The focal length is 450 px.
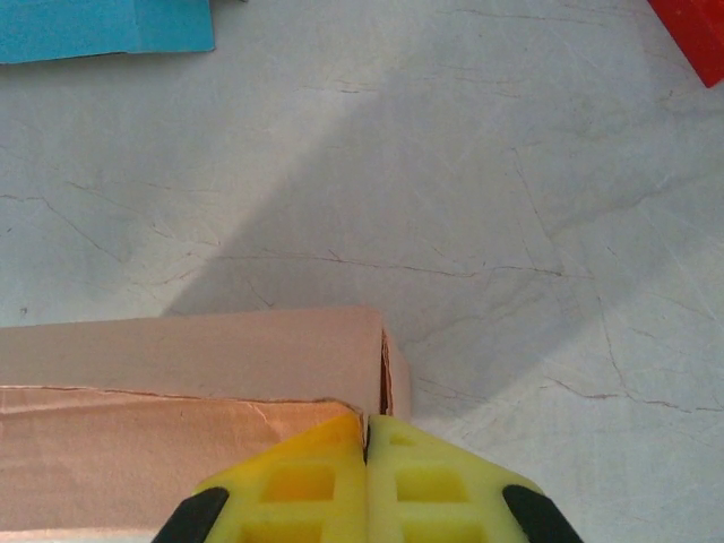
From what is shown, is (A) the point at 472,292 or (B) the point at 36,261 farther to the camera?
(B) the point at 36,261

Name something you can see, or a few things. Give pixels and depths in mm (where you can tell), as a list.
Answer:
- box [182, 362]
- blue sheet [108, 25]: 212 mm

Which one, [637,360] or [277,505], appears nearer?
[277,505]

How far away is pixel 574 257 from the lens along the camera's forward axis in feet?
0.619

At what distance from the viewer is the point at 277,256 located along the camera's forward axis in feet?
0.694

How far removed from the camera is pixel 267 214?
21.3 cm

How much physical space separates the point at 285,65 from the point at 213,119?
0.045 m

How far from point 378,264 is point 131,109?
153 mm

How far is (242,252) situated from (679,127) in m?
0.199

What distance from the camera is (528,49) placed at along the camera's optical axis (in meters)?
0.196

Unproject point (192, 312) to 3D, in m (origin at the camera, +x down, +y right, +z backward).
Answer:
(0.019, -0.080, -0.217)

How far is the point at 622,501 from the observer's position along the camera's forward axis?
181mm

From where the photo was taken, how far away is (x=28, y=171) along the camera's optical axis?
0.238 m

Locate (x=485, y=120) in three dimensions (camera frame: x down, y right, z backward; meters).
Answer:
(-0.068, 0.058, -0.198)

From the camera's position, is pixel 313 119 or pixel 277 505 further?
pixel 313 119

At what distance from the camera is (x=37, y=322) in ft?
0.763

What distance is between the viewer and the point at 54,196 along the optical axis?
23.5 cm
